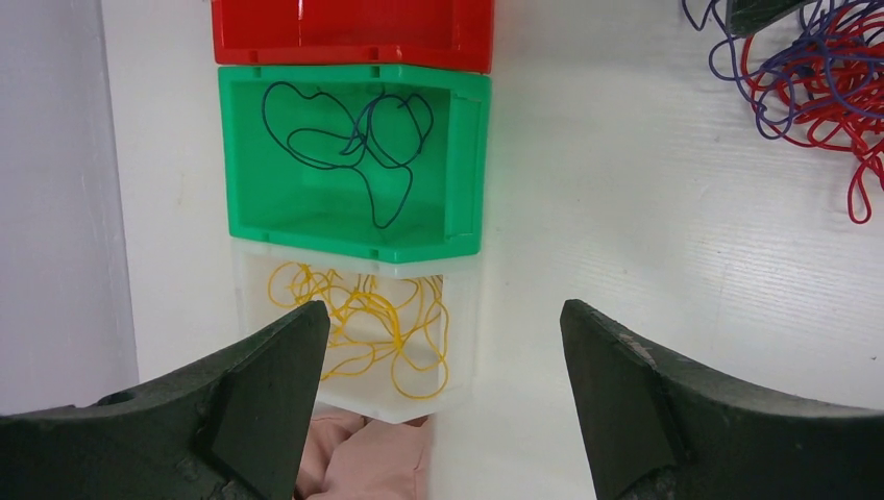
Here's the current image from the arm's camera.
Q: How deep is the green bin seen at column 463, row 155 relative to the fingertips, in the gripper's pointing direction?
1: 2.9 in
2: 9.0 in
3: 4.2 in
4: 6.1 in
A: 4: 6.1 in
Q: Where's the green bin seen at column 463, row 155 relative to the claw, left or right?
1: left
2: right
A: 2: right
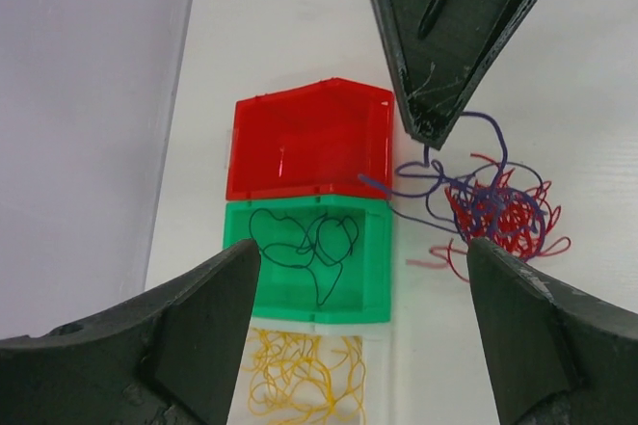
Q: How deep is the red bin seen at column 299, row 146 relative to the fingertips, in the gripper's pointing direction?
1: 21.7 in
2: 71.6 in
3: 12.0 in
4: 39.5 in
A: 3: 12.0 in
Q: Where's the red bin seen at column 299, row 146 relative to the claw, left or right?
1: right
2: left
A: 2: left
